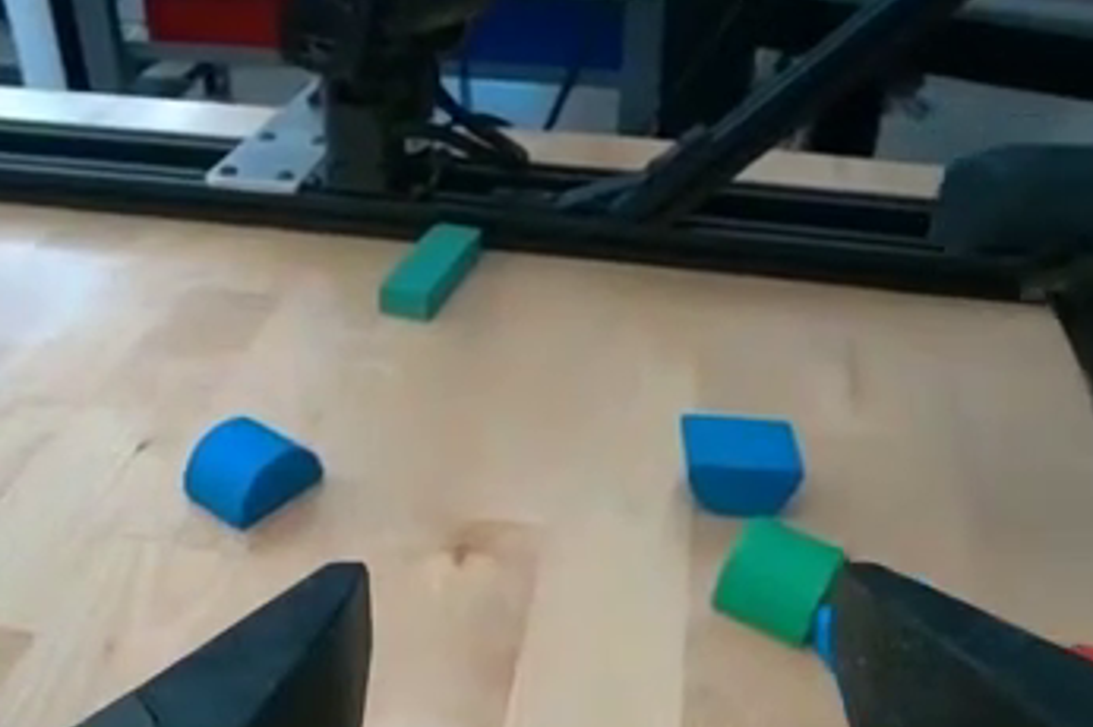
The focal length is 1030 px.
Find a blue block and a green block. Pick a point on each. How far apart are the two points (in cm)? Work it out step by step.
Blue block: pixel (740, 456), depth ≈ 34.3 cm
Green block: pixel (775, 576), depth ≈ 30.3 cm
Gap in the image plane ≈ 3.5 cm
Depth gap = 34.3 - 30.3 = 4.0 cm
Distance = sqrt(gap in the image plane^2 + depth gap^2) = sqrt(3.5^2 + 4.0^2) = 5.3 cm
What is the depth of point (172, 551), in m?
0.330
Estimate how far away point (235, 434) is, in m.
0.346
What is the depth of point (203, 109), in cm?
68.1
